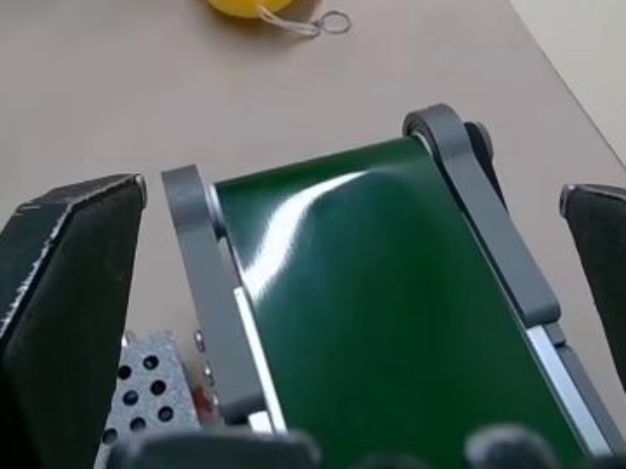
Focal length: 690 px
The distance between the camera and the surface at [186, 264] comes out to 20.9 cm.
Out of the surface at [466, 44] and the surface at [593, 233], the one further from the camera is the surface at [466, 44].
A straight line from the surface at [44, 171] to the surface at [186, 264] would be 13.1 cm long.
Relative to the surface at [339, 284], the surface at [106, 82] is further back by 12.1 cm.
The depth at the surface at [75, 51] is 33.8 cm.
